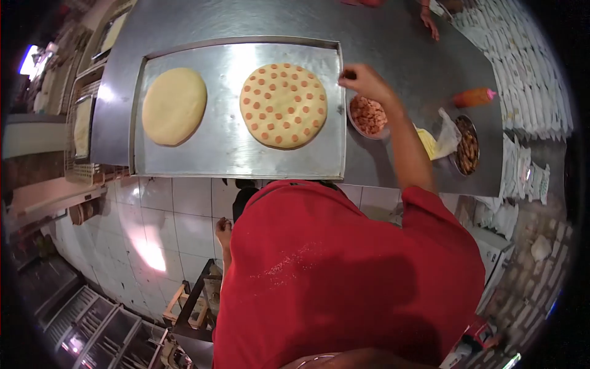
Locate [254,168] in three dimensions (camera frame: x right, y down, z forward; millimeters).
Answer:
(-100, -34, 537)

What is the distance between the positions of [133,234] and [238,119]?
1892 millimetres

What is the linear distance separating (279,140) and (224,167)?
18.5cm

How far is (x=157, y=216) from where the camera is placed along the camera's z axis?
139.6 cm

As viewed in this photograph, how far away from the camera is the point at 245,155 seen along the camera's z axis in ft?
1.760

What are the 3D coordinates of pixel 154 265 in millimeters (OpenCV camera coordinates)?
(-1453, 921, 1488)

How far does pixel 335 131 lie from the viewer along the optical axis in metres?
0.530

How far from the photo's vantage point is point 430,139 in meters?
0.536

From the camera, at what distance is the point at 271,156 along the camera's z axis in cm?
53.4

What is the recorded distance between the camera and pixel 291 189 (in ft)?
1.284

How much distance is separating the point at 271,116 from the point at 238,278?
1.289ft

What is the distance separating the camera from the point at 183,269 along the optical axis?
58.88 inches

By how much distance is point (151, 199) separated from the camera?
1.355m

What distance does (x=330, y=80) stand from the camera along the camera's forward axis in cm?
51.4

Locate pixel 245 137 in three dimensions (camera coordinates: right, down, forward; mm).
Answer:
(-130, -124, 531)

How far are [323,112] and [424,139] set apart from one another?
385mm

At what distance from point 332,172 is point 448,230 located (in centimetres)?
39.6

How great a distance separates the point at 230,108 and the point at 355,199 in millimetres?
1232
